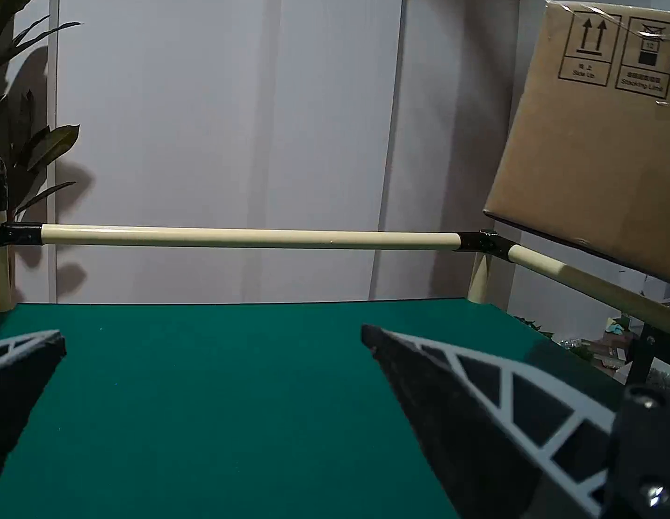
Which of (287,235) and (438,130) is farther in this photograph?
(438,130)

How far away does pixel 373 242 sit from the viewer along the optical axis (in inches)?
28.60

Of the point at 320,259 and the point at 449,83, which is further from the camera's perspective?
the point at 449,83

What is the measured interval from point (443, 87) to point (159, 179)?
144.8 cm

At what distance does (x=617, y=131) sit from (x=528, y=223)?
8.6 centimetres

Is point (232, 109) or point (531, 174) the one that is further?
point (232, 109)

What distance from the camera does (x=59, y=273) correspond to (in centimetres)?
171.9

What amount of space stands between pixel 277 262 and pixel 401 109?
0.958 m

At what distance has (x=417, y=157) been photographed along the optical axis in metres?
2.306

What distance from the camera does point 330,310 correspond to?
729mm

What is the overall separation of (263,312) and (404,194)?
1746mm

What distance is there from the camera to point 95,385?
44.4 centimetres

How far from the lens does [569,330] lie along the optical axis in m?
2.831

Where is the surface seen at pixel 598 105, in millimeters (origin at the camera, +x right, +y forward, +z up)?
(177, 305, 98)

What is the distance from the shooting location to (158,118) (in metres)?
1.711

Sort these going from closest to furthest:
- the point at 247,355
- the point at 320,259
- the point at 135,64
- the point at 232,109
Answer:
the point at 247,355 → the point at 135,64 → the point at 232,109 → the point at 320,259

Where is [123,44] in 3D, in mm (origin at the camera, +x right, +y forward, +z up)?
(-801, 1566, 842)

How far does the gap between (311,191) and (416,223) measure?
0.739 m

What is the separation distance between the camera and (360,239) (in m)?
0.717

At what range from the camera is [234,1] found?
67.10 inches

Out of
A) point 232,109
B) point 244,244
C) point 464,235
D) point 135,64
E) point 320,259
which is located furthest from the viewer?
point 320,259

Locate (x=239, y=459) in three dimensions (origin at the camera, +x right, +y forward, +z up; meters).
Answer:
(-0.078, 0.390, -0.174)

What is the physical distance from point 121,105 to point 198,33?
43.4 cm
